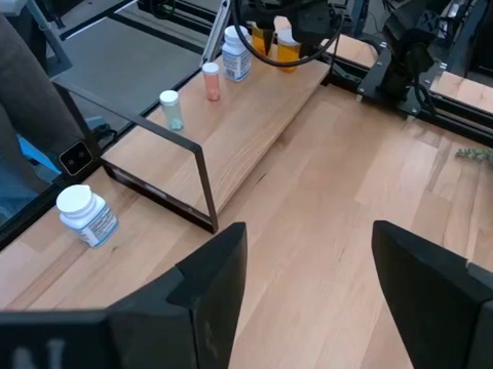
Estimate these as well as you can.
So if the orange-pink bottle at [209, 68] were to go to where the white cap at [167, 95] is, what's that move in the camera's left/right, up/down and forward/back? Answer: left: 1.9 inches, down: 2.3 inches, back: 2.0 inches
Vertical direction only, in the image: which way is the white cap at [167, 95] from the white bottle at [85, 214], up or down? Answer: up
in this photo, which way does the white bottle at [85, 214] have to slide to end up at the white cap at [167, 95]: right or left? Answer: right
